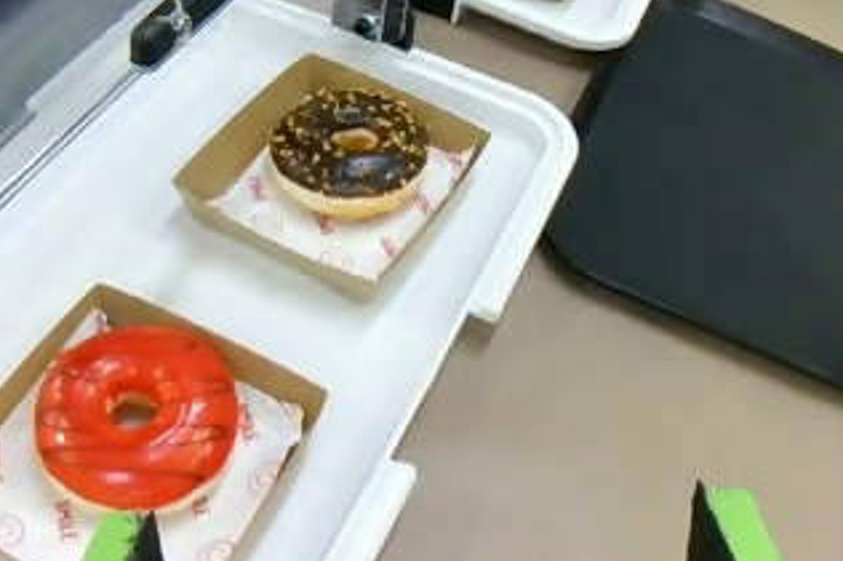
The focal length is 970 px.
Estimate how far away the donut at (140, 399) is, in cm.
44.2
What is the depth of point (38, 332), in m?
0.48
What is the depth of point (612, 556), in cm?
43.1
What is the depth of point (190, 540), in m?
0.41
